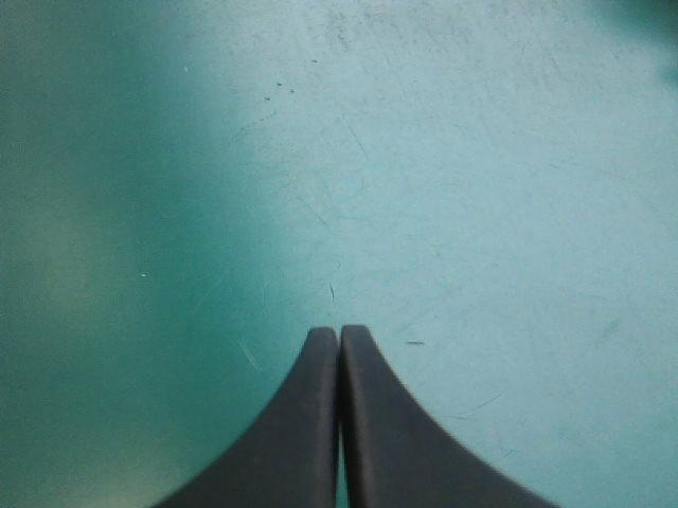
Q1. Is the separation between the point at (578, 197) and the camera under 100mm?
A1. Nope

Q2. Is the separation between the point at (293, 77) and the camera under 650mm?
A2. Yep

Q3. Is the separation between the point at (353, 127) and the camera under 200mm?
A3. Nope

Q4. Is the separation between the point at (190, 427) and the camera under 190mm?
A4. Nope

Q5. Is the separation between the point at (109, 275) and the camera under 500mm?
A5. Yep

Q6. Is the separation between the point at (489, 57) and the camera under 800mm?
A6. Yep

